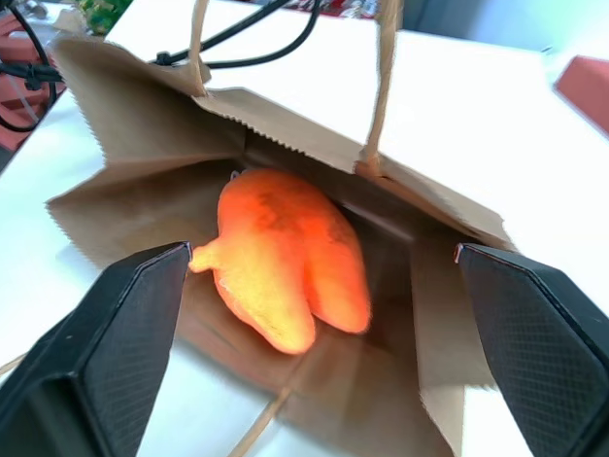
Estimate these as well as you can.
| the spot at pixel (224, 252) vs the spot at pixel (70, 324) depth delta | 12.7 cm. |
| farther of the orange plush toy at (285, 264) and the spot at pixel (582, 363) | The orange plush toy at (285, 264). |
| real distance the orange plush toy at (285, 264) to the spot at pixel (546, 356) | 13.1 cm. |
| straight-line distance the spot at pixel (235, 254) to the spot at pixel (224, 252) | 0.6 cm. |
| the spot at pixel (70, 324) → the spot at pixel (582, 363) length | 8.0 cm. |
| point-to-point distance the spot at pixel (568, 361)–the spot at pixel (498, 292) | 2.3 cm. |
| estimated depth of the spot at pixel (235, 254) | 18.6 cm. |
